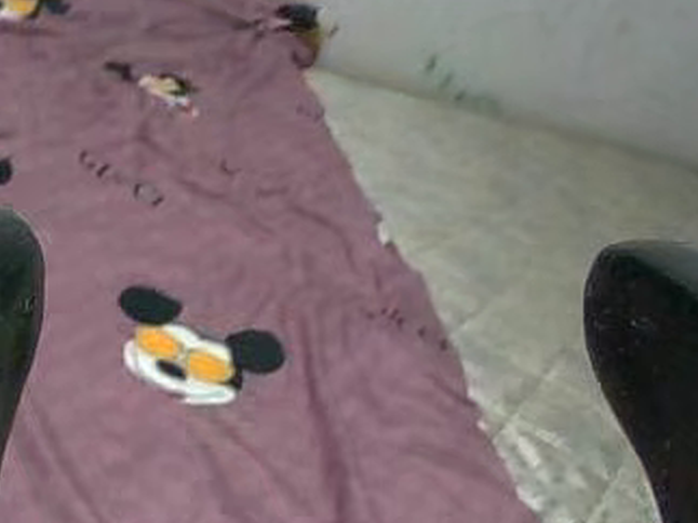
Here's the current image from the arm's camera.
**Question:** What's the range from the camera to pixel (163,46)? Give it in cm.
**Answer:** Roughly 115.6 centimeters from the viewpoint.

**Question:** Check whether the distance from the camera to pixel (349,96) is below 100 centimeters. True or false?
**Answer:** false

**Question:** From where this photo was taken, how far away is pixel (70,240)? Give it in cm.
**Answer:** 75.6 centimeters, roughly.

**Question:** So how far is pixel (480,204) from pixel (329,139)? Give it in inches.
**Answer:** 8.9 inches

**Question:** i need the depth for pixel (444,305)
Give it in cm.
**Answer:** About 93.9 centimeters from the camera.

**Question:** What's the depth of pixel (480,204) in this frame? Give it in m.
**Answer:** Pixel (480,204) sits about 1.213 meters away.

